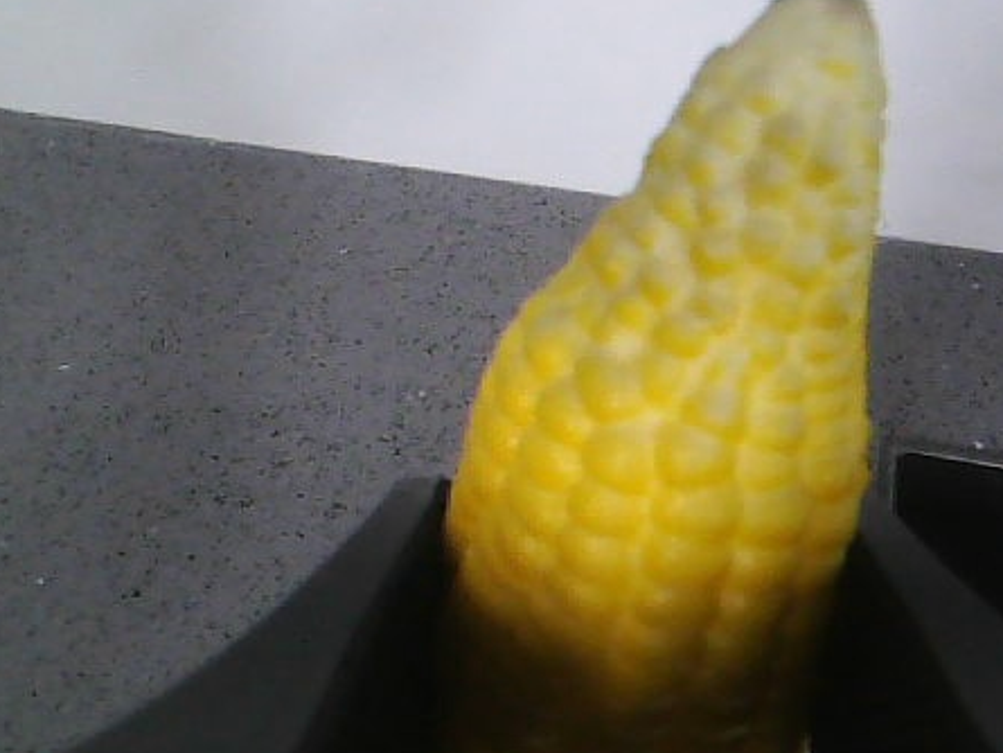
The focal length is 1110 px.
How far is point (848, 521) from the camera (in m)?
0.10
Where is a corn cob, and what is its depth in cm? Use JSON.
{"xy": [659, 488], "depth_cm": 8.9}
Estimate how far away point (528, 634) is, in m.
0.10
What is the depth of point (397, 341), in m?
0.49
